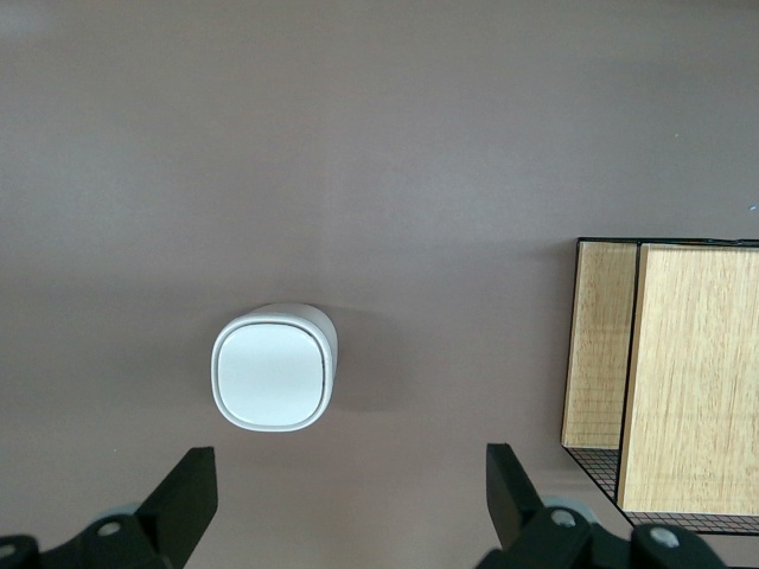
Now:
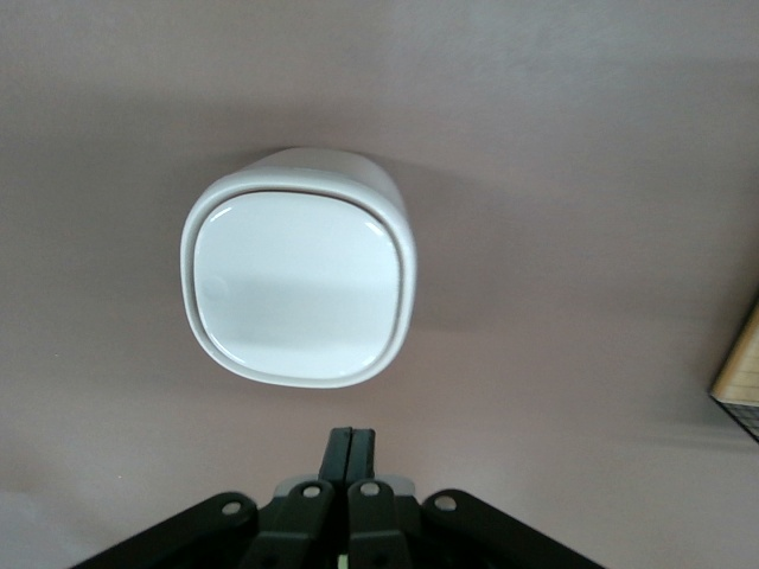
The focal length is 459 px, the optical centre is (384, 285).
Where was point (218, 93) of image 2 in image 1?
[231, 277]
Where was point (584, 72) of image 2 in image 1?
[427, 253]
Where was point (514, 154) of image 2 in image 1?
[398, 298]
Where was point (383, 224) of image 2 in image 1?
[313, 337]
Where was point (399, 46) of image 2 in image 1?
[327, 248]
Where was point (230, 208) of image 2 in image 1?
[236, 333]
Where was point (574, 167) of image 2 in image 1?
[434, 302]
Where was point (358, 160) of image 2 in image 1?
[308, 308]
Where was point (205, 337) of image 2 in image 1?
[222, 405]
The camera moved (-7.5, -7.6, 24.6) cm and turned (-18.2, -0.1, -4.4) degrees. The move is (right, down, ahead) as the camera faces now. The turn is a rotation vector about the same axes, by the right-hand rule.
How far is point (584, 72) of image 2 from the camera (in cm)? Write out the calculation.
In image 1: (427, 253)
Lens distortion: small
Without the rotation = (427, 253) rotated by (18.2, 0.1, 4.4) degrees = (440, 102)
Disparity in x = 440 − 584 = -144 px
Pixels from centre = 440 − 384 = 56 px
Depth = (focal length × move right − pixels from centre × move ahead) ÷ disparity = (459 × (-7.5) − 56 × 24.6) ÷ (-144) = (-3442.5 − 1377.6) ÷ (-144) = -4820.1 ÷ (-144) = 33.5 cm
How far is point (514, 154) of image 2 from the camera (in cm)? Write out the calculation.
In image 1: (398, 298)
Lens distortion: small
Without the rotation = (398, 298) rotated by (18.2, 0.1, 4.4) degrees = (404, 150)
Disparity in x = 404 − 514 = -110 px
Pixels from centre = 404 − 384 = 20 px
Depth = (focal length × move right − pixels from centre × move ahead) ÷ disparity = (459 × (-7.5) − 20 × 24.6) ÷ (-110) = (-3442.5 − 492) ÷ (-110) = -3934.5 ÷ (-110) = 35.8 cm
